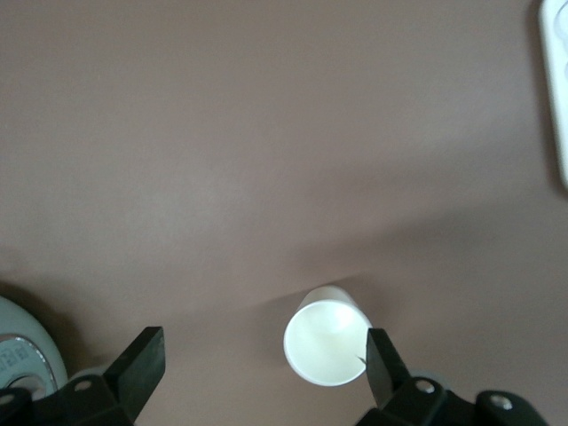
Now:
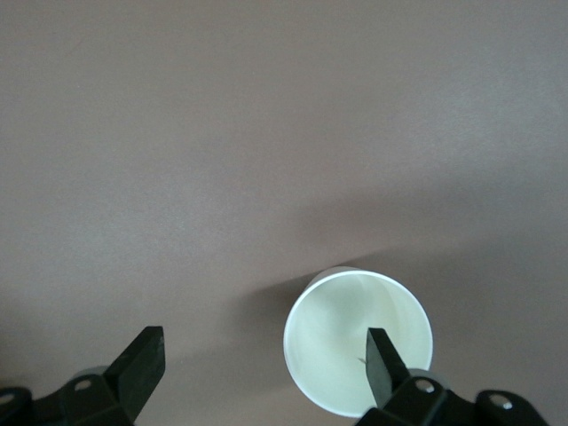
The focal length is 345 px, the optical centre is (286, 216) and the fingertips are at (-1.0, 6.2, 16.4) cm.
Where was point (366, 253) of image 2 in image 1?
[347, 276]
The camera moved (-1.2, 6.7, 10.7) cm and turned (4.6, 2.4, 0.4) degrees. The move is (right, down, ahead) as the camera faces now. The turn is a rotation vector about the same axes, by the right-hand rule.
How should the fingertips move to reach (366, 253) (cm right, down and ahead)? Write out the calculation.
Match in image 1: (347, 276)
Lens distortion: small
Without the rotation = (347, 276) rotated by (-4.6, -2.4, -0.4) degrees = (334, 304)
Parallax in y = 304 - 253 = 51 px
Pixels from centre = 304 - 216 = 88 px
Depth = (focal length * move down - pixels from centre * move ahead) / parallax = (345 * 6.7 - 88 * 10.7) / 51 = (2311.5 - 941.6) / 51 = 1369.9 / 51 = 26.9 cm
Right of the camera = (x - centre x) * depth / focal length = (366 - 286) * 26.9 / 345 = 6.2 cm
Down from the camera = (y - centre y) * depth / focal length = (253 - 216) * 26.9 / 345 = 2.9 cm
From the fingertips = (right, down, depth) - fingertips = (6.2, 2.9, 26.9) - (-1.0, 6.2, 16.4) = (7.2, -3.3, 10.5) cm
Between the fingers? no
